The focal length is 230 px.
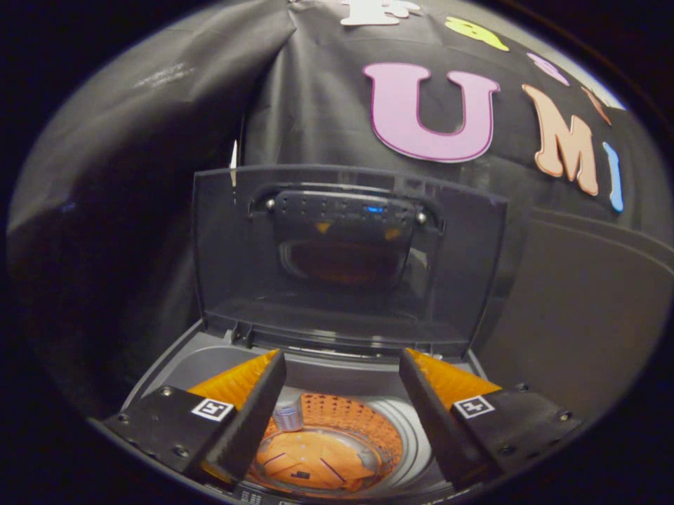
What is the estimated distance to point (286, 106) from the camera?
0.383 meters

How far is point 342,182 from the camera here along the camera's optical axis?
20.3 centimetres

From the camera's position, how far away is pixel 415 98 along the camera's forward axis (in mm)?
363

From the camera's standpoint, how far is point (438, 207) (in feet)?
0.664

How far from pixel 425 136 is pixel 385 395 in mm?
515

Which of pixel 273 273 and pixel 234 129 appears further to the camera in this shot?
pixel 234 129

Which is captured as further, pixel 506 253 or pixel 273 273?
pixel 506 253

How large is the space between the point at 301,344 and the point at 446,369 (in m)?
0.194

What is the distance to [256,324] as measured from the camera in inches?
10.15

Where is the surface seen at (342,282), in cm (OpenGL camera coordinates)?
(0.6, -3.6, -24.1)

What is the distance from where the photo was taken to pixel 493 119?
32.9 centimetres

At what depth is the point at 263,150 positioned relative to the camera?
1.300 ft

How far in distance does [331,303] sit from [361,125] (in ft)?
1.345

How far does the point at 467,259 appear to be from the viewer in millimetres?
215

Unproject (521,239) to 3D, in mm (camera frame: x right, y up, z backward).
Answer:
(418, 40, -399)

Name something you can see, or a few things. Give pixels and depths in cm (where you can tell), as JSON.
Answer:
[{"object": "round drum", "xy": [378, 421]}, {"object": "washing machine", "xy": [174, 365], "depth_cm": 17.9}]

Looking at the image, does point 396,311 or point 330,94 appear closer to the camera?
point 396,311

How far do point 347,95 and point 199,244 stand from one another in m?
0.455
